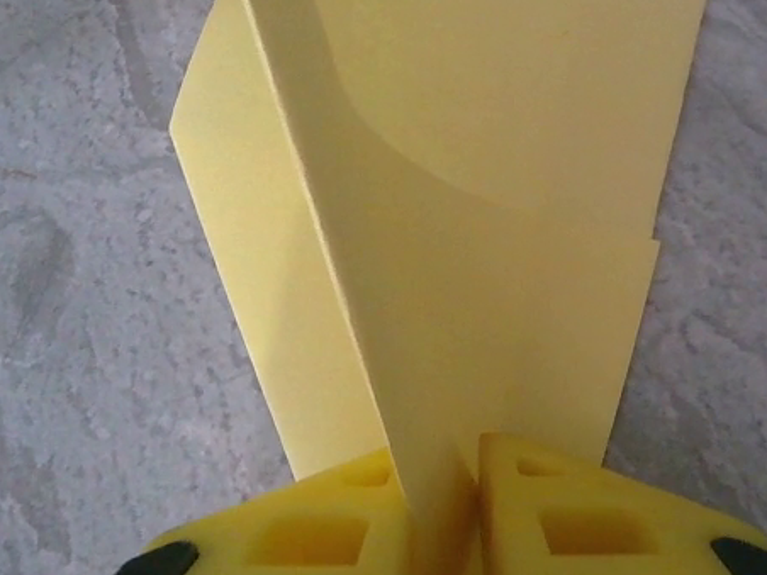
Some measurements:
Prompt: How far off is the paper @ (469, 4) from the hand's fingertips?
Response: 0.078 meters

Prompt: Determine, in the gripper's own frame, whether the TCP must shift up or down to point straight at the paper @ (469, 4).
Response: up

